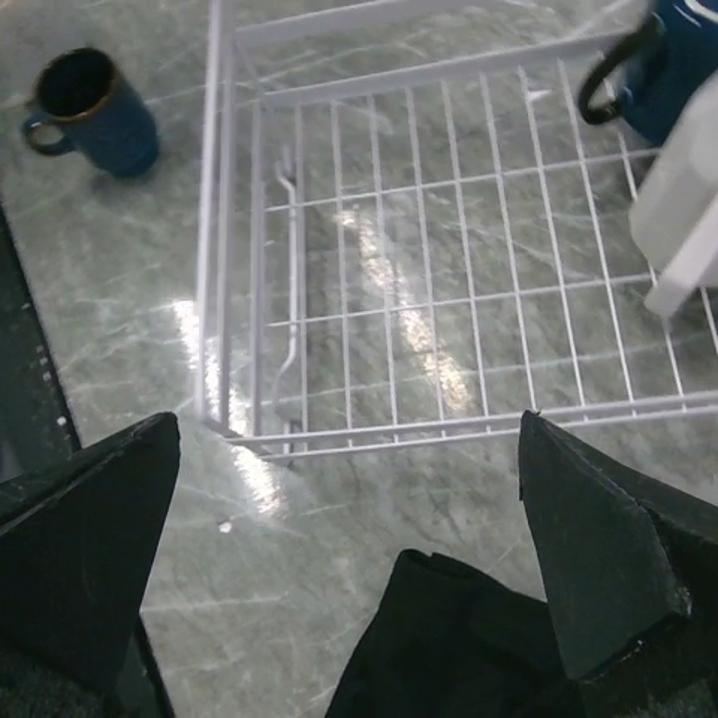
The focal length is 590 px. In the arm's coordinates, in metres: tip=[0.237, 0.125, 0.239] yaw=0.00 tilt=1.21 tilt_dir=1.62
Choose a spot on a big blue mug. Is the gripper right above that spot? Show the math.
Big blue mug: pixel (685, 38)
Going straight down, the gripper lands at: (415, 506)
Error right in the picture ≈ 0.155 m
Error up in the picture ≈ 0.221 m
Picture right, in the arm's axes = (cos(yaw), sin(yaw)) = (cos(0.00), sin(0.00)) = (1.000, 0.000)
Picture up, in the arm's axes = (-sin(yaw), cos(yaw)) = (0.000, 1.000)
Move = error right × picture right + error up × picture up = 0.155 × (1.000, 0.000) + 0.221 × (0.000, 1.000) = (0.155, 0.221) m
New position = tip + move = (0.237, 0.125) + (0.155, 0.221) = (0.392, 0.346) m
Length of the move = √(0.155² + 0.221²) = 0.270 m
Lined up (within 0.02 m)? 0.270 ≥ 0.02, so no
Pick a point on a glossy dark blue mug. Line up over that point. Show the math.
Glossy dark blue mug: pixel (87, 97)
Going straight down, the gripper lands at: (415, 506)
Error right in the picture ≈ -0.237 m
Error up in the picture ≈ 0.301 m
Picture right, in the arm's axes = (cos(yaw), sin(yaw)) = (cos(0.00), sin(0.00)) = (1.000, 0.000)
Picture up, in the arm's axes = (-sin(yaw), cos(yaw)) = (0.000, 1.000)
Move = error right × picture right + error up × picture up = -0.237 × (1.000, 0.000) + 0.301 × (0.000, 1.000) = (-0.237, 0.301) m
New position = tip + move = (0.237, 0.125) + (-0.237, 0.301) = (0.000, 0.426) m
Length of the move = √((-0.237)² + 0.301²) = 0.383 m
Lined up to begin with (within 0.02 m)? 0.383 ≥ 0.02, so no
